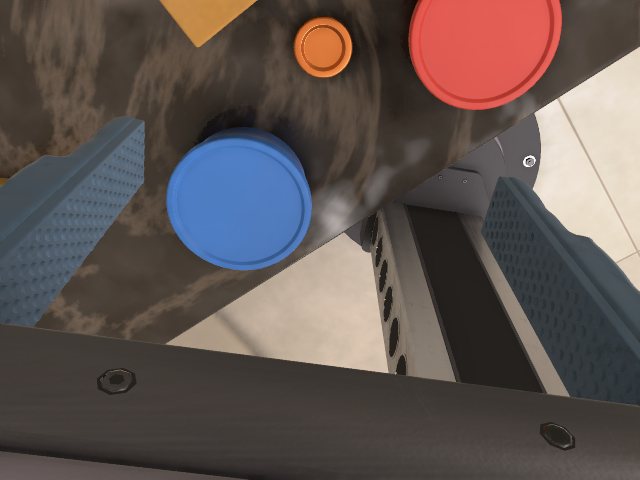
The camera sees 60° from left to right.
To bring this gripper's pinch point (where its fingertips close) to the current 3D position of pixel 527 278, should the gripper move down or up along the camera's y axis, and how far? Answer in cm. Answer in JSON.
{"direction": "down", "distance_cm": 3.5}

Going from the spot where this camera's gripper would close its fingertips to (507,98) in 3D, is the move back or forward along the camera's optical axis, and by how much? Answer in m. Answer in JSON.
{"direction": "forward", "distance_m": 0.162}

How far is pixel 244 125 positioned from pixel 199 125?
0.111ft

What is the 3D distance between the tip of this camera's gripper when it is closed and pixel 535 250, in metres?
0.080

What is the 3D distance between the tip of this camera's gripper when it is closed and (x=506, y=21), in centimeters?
21.5

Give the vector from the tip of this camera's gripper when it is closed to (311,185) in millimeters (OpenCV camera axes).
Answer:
(-7, -20, 233)

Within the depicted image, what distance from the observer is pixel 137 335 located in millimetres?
511

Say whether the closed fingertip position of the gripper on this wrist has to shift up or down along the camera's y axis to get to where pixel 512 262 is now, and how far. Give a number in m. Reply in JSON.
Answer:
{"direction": "down", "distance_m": 0.030}

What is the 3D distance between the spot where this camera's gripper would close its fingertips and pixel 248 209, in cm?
20.3

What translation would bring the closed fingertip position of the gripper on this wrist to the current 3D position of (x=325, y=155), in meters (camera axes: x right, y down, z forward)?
(0.004, -0.042, 0.221)

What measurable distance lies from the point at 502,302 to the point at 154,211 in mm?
585

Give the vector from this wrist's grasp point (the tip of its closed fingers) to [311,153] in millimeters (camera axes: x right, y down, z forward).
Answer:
(-7, -44, 221)

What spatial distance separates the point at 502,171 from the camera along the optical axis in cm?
111.2

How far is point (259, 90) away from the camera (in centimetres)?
40.6

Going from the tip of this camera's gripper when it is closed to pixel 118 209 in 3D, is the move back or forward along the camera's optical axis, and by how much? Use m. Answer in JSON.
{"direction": "back", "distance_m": 0.027}

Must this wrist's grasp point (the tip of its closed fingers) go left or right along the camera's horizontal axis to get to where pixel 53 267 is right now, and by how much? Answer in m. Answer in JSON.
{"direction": "left", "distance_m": 0.064}

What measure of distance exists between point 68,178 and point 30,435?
3.83 inches

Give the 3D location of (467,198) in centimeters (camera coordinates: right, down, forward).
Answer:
(29.7, -8.3, 112.3)

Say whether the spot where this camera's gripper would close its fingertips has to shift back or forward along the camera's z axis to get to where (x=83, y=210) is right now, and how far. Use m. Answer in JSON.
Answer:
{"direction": "back", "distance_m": 0.058}

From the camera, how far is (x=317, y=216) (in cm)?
45.3
